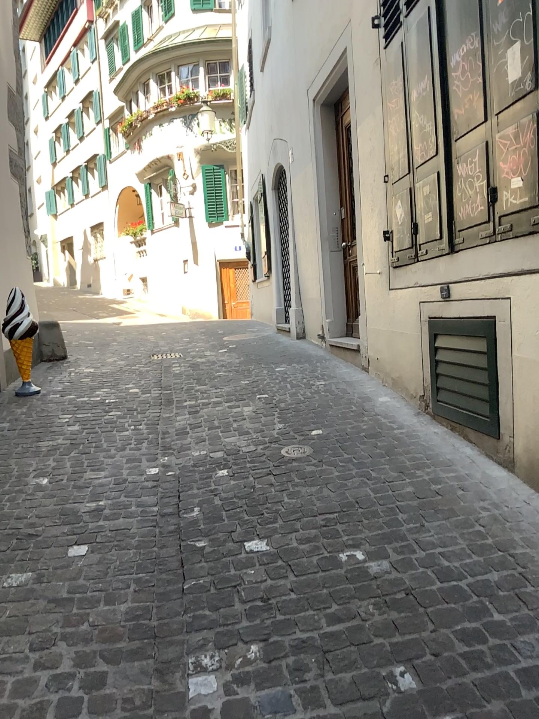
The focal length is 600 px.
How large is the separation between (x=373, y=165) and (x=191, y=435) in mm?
2590

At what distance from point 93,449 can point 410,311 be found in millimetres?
2343

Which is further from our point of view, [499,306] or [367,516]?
[499,306]

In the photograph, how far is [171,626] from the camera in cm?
207

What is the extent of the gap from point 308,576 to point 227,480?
105 cm

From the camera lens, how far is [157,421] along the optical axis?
4363mm

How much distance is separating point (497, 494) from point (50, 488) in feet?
7.53

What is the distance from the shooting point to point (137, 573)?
2.40 metres

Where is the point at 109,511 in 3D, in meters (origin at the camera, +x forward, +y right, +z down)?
(2.95, -0.79, 0.76)

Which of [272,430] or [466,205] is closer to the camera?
[466,205]

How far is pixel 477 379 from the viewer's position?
3.32m

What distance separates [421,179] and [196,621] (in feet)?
9.64

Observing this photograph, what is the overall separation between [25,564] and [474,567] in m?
1.80

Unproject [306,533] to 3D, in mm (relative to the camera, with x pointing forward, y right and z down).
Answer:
(2598, 153, 764)

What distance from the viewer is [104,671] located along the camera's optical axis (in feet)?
6.11

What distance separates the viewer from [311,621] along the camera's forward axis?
2033mm

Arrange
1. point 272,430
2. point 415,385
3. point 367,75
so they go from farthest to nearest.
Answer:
point 367,75 → point 415,385 → point 272,430

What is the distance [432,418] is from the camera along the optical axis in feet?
13.1

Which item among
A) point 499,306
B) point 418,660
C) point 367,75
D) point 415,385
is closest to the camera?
point 418,660

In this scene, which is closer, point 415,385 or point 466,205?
point 466,205

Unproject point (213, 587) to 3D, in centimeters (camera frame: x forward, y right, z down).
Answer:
(228, -22, 87)

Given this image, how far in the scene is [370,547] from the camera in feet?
7.99

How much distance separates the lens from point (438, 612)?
2006 millimetres
